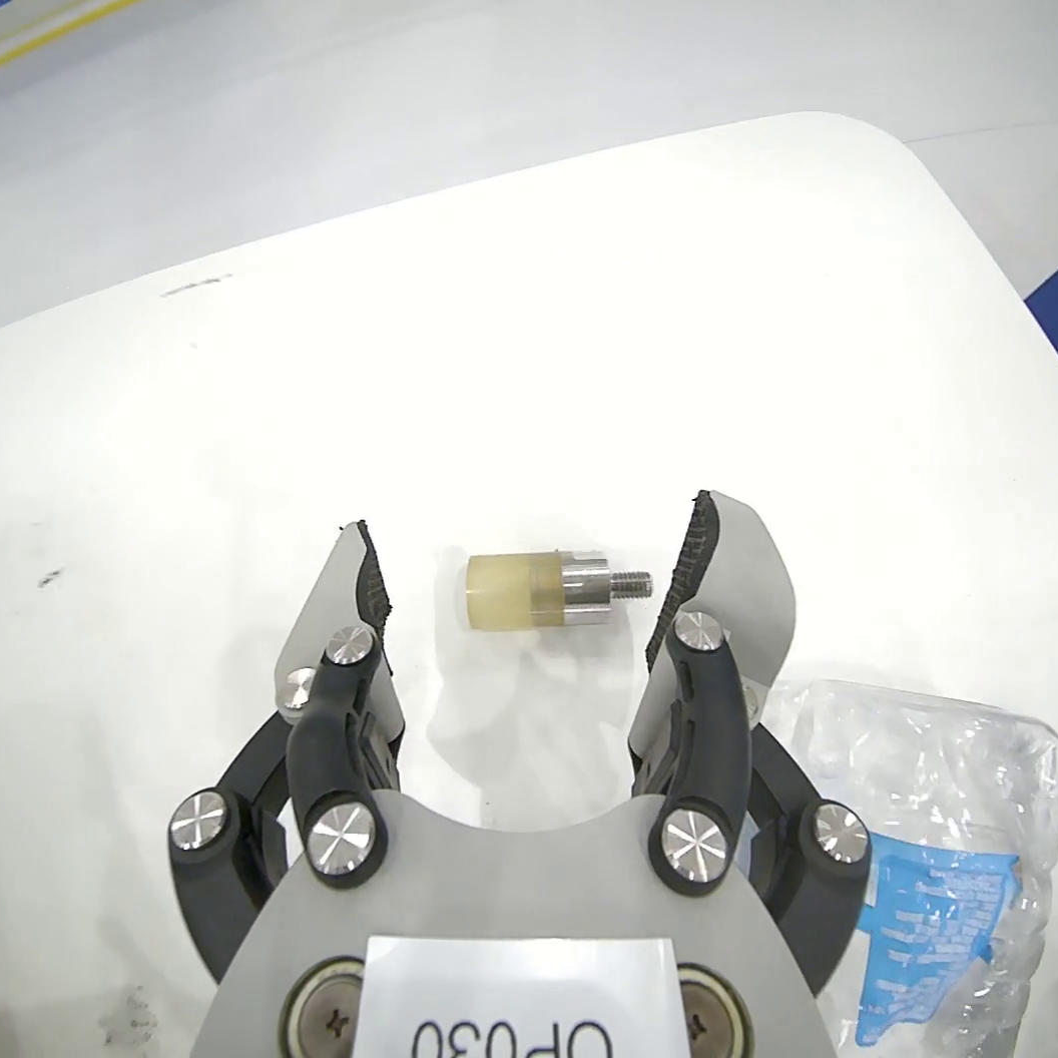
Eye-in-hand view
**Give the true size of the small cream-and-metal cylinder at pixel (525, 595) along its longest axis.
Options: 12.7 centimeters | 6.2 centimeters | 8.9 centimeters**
6.2 centimeters

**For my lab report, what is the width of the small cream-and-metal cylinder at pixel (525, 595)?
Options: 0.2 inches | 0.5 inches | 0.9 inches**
0.9 inches

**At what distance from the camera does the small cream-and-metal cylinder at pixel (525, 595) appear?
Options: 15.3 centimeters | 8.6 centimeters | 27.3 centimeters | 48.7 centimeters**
15.3 centimeters

